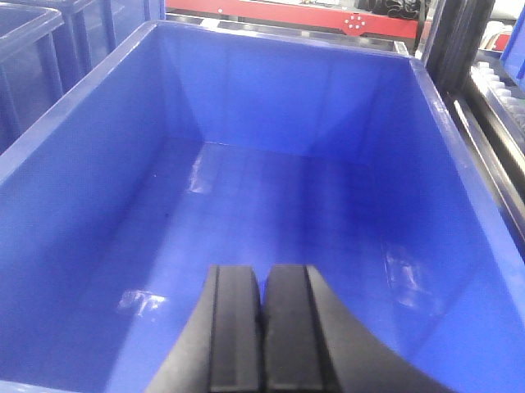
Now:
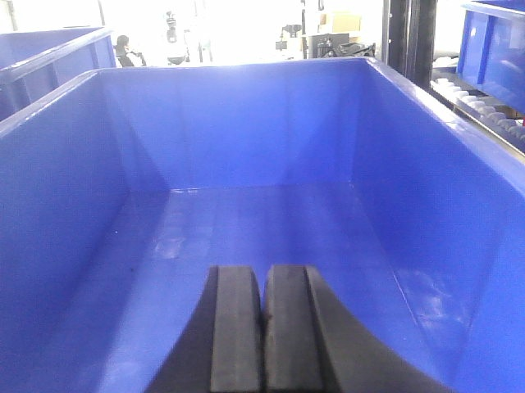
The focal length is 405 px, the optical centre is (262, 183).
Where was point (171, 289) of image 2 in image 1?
[198, 239]
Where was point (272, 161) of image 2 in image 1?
[301, 134]
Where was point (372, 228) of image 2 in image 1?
[376, 217]
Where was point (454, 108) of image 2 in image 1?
[486, 102]
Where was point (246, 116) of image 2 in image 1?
[286, 90]
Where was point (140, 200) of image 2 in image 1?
[177, 147]
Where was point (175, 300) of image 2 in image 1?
[201, 250]
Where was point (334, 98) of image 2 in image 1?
[371, 89]
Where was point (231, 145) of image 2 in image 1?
[267, 113]
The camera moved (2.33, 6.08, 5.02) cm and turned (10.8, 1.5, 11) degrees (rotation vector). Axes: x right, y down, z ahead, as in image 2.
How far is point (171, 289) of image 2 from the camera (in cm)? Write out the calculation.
In image 1: (198, 239)
Lens distortion: small
With the camera's turn undone = (198, 239) rotated by (-10.8, -1.5, -11) degrees = (204, 333)
Disparity in y = 333 − 289 = 44 px
Pixels from centre = 333 − 183 = 150 px
Depth = (focal length × move down − pixels from centre × move ahead) / disparity = (405 × 6.08 − 150 × 5.02) / 44 = (2462.4 − 753) / 44 = 1709.4 / 44 = 38.9 cm
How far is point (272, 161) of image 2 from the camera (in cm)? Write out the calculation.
In image 1: (301, 134)
Lens distortion: small
With the camera's turn undone = (301, 134) rotated by (-10.8, -1.5, -11) degrees = (287, 205)
Disparity in y = 205 − 161 = 44 px
Pixels from centre = 205 − 183 = 22 px
Depth = (focal length × move down − pixels from centre × move ahead) / disparity = (405 × 6.08 − 22 × 5.02) / 44 = (2462.4 − 110.44) / 44 = 2351.96 / 44 = 53.5 cm
